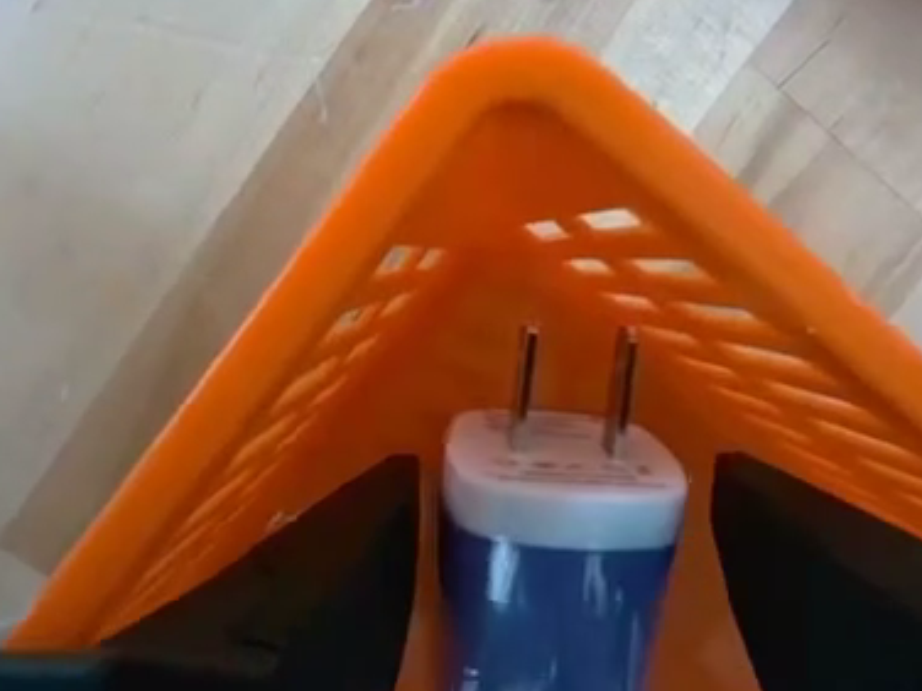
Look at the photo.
The blue-and-white two-prong plug adapter at (x=562, y=562) sits 3 cm from the gripper's fingertips.
